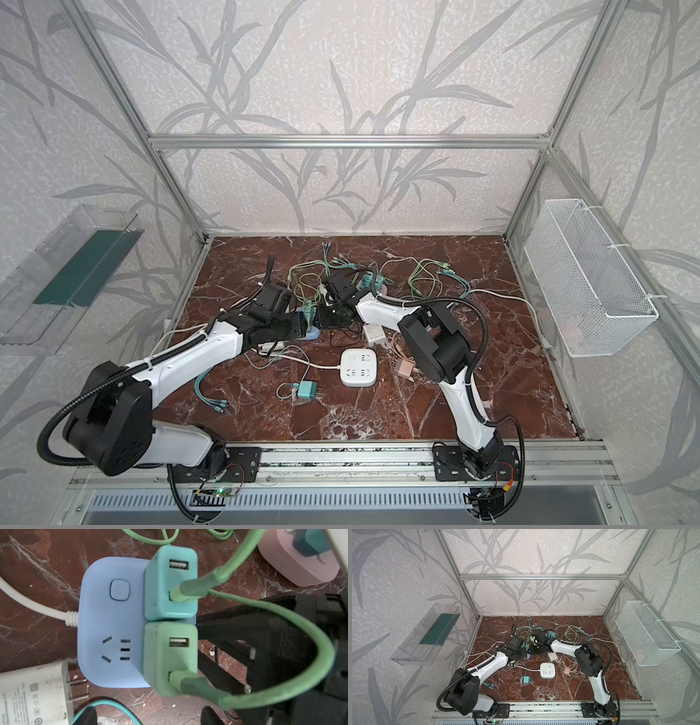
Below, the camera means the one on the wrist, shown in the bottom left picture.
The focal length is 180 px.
What's the remaining forward stroke to the white charger at pixel column 22, row 705 (centimeters)?
The white charger at pixel column 22, row 705 is 2.9 centimetres ahead.
How much lateral travel brings the tool tip in line with the pink socket at pixel column 290, row 559 (centimeters)?
15.4 centimetres to the right to line up with the pink socket at pixel column 290, row 559.
To center the gripper on the green plug at pixel column 167, row 657, go left or right?
Right, that's it.
